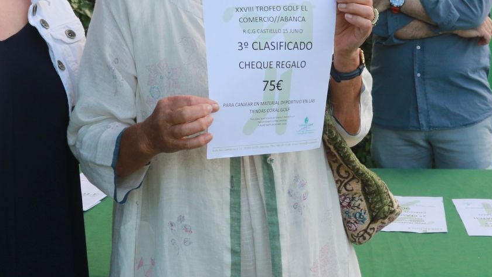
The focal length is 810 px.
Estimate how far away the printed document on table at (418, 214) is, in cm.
274.8
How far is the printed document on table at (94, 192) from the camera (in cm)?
298.4
